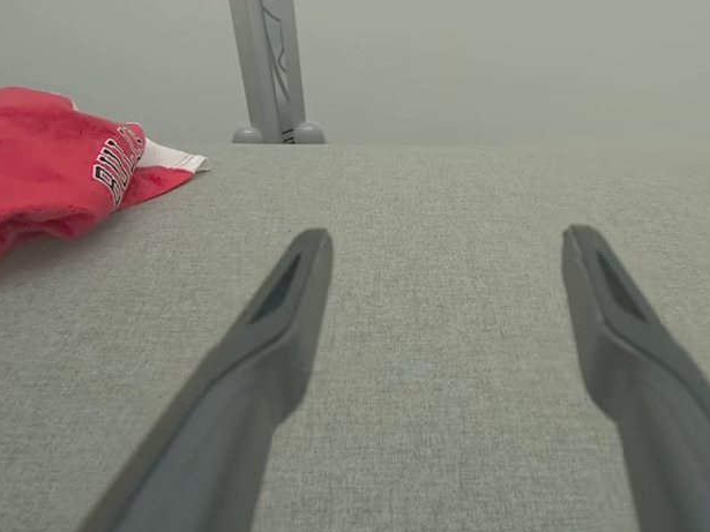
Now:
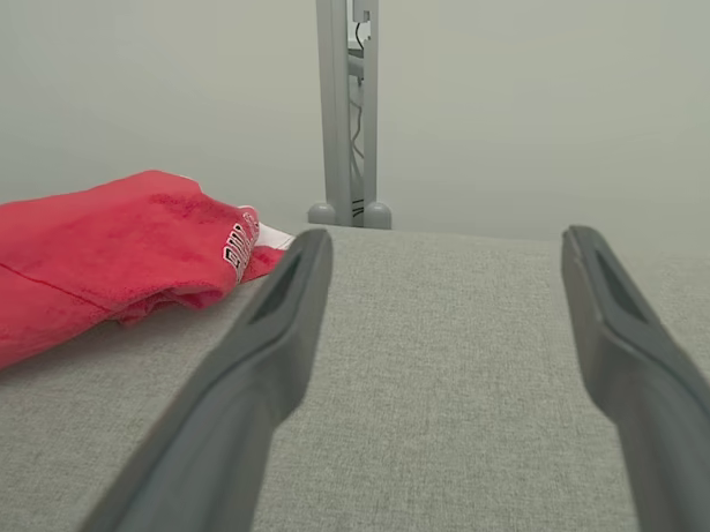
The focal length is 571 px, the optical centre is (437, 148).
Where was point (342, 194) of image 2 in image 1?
[267, 114]
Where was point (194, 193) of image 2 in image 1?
[55, 106]
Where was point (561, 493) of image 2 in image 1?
[478, 401]
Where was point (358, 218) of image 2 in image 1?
[287, 140]
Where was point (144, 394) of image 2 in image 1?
[2, 335]
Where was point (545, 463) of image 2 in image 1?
[462, 370]
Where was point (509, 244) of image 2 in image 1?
[438, 148]
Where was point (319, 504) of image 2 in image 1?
hidden
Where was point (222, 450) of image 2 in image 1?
on the gripper
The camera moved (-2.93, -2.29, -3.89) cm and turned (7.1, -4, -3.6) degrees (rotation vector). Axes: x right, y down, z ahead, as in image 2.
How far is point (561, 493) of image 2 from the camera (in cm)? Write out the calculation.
Match in image 1: (478, 401)
Lens distortion: small
Without the rotation = (478, 401) rotated by (-7.1, 4, 3.6) degrees = (503, 497)
Parallax in x = 503 - 561 = -58 px
Pixels from centre = 503 - 437 = 66 px
Depth = (focal length * move right - pixels from centre * move ahead) / parallax = (571 * (-2.93) - 66 * (-3.89)) / (-58) = (-1673.03 - (-256.74)) / (-58) = -1416.29 / (-58) = 24.4 cm
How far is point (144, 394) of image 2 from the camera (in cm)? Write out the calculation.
Match in image 1: (2, 335)
Lens distortion: too large to triangulate
Depth ≈ 27.3 cm
